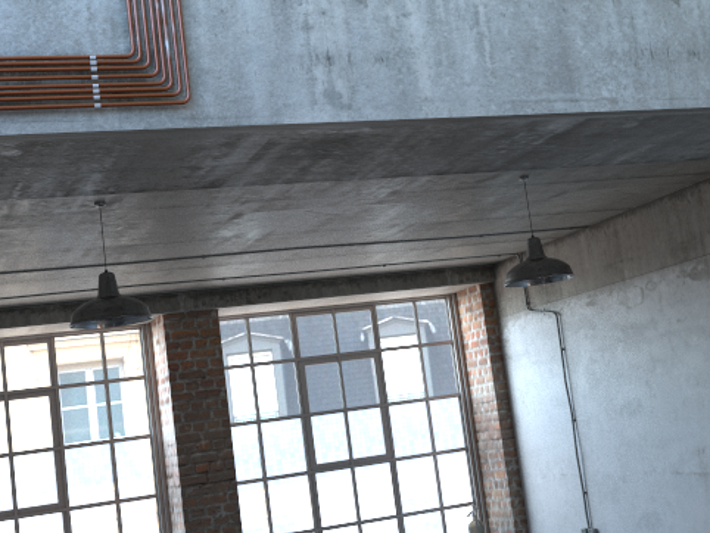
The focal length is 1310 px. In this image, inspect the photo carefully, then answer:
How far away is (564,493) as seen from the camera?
1305 centimetres

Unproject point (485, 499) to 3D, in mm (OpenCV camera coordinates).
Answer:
(1449, 2580, 14522)

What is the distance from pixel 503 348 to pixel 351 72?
944 centimetres

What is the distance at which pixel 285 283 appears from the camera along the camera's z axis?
1341cm

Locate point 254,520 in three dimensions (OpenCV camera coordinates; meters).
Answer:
(-1.03, 2.63, 13.81)

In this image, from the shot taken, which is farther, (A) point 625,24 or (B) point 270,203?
(B) point 270,203

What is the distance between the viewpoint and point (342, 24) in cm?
499

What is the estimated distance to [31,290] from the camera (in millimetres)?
11642

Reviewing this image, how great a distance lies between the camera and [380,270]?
44.1 ft

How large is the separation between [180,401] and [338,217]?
12.7 ft

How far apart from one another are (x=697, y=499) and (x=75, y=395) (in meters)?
6.27

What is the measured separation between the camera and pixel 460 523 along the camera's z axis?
571 inches

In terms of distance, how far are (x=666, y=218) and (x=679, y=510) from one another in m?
2.50

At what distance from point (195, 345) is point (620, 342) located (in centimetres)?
420

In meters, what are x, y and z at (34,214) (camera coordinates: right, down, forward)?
(-1.99, -0.33, 8.33)

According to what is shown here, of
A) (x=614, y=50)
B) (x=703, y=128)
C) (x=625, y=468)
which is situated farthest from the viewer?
(x=625, y=468)

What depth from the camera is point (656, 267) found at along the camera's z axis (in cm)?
1110

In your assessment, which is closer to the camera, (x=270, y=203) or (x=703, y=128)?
(x=703, y=128)

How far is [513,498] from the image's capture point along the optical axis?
13911mm

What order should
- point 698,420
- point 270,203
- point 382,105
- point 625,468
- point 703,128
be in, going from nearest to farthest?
point 382,105 → point 703,128 → point 270,203 → point 698,420 → point 625,468

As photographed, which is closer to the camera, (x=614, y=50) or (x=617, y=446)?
(x=614, y=50)

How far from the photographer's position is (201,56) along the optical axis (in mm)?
4790

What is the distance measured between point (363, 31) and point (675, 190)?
6290 millimetres
